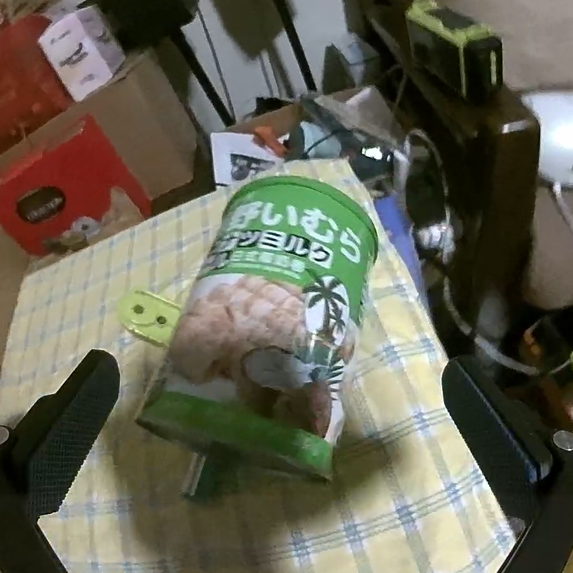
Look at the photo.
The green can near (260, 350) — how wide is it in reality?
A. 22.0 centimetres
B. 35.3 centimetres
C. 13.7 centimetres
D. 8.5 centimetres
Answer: D. 8.5 centimetres
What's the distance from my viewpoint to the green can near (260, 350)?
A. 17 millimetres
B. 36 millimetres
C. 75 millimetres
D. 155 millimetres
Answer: D. 155 millimetres
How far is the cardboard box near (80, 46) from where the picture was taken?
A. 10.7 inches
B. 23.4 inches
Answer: B. 23.4 inches
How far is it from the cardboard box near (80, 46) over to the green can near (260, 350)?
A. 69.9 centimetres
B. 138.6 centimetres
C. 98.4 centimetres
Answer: A. 69.9 centimetres
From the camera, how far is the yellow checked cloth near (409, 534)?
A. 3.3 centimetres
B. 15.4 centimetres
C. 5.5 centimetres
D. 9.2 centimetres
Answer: B. 15.4 centimetres
